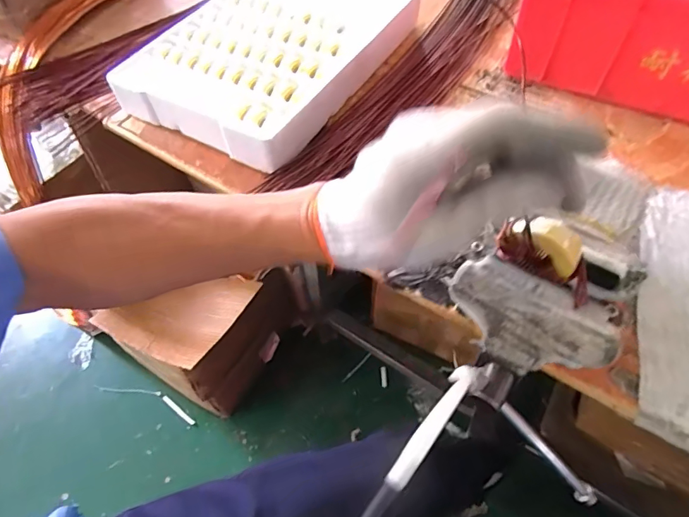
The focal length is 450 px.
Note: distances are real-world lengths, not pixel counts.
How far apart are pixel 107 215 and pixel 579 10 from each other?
570 millimetres

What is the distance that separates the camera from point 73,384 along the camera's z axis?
1188 mm

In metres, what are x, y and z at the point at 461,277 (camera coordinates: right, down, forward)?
(0.083, 0.013, 0.335)

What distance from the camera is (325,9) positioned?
670 mm

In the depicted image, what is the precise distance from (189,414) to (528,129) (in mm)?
1136

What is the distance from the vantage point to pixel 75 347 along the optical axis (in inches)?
48.99

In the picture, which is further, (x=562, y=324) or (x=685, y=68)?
(x=685, y=68)

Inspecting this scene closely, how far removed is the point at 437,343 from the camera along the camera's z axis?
1197 millimetres

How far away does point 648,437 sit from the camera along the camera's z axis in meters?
0.833

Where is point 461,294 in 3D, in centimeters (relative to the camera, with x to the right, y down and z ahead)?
(8.3, 2.5, 33.6)

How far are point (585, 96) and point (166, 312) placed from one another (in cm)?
82.9

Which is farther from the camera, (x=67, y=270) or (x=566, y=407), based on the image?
(x=566, y=407)

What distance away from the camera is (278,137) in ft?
1.694

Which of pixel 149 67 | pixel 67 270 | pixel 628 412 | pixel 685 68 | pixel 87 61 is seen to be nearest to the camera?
pixel 67 270

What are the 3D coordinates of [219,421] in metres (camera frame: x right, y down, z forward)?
(-0.321, 0.410, 1.138)

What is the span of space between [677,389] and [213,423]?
39.23 inches

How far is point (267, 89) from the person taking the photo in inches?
22.18

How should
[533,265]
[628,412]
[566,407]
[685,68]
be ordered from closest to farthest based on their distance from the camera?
[533,265] < [628,412] < [685,68] < [566,407]

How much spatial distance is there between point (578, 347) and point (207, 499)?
43.4 centimetres

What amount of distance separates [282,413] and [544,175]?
105.9 cm

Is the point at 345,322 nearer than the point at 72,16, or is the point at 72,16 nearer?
the point at 72,16

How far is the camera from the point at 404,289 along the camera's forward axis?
473 millimetres

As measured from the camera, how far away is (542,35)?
1.895 feet
